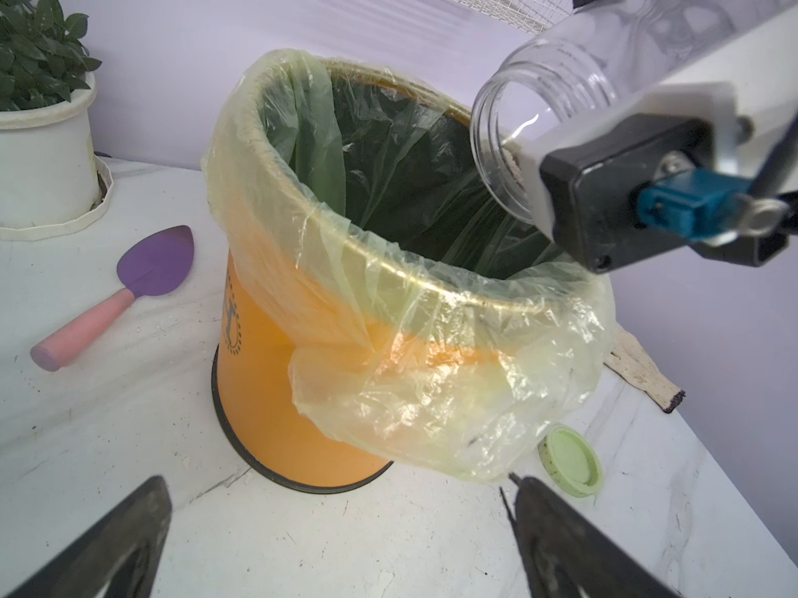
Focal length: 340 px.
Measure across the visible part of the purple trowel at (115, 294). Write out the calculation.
Real size ≈ 19.8 cm
Endpoints: (30, 353), (193, 240)
Size in pixels = √((193 − 30)² + (353 − 240)²) = 198 px
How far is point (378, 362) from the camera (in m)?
0.138
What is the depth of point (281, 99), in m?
0.207
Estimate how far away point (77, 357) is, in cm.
32.4
